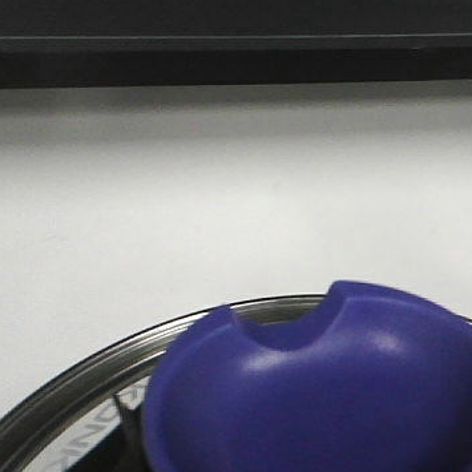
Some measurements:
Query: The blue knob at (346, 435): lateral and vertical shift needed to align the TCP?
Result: Move 0.1 inches right and 0.3 inches up.
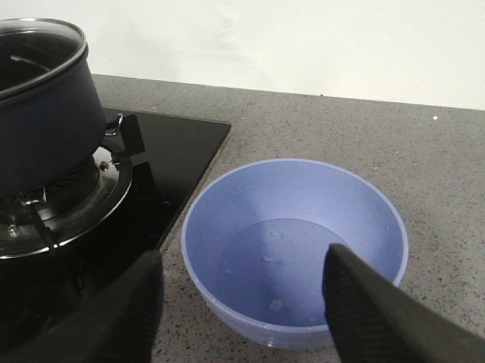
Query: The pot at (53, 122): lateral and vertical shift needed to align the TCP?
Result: Move 5.6 inches left and 0.3 inches up.
